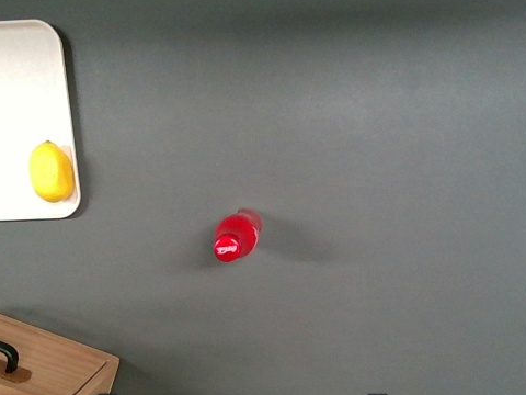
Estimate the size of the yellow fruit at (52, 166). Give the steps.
Actual size: about 7.9 cm
Endpoints: (52, 143), (52, 201)
Apparent size = 201 - 143 = 58 px
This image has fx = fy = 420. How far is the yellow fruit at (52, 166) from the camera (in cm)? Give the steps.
Depth = focal length * actual size / apparent size = 420 * 7.9 / 58 = 57.2 cm
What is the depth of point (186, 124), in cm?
59.5
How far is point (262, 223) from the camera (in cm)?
61.7
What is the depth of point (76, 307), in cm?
65.5
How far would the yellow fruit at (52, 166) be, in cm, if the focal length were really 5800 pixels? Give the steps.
Depth = focal length * actual size / apparent size = 5800 * 7.9 / 58 = 790.0 cm
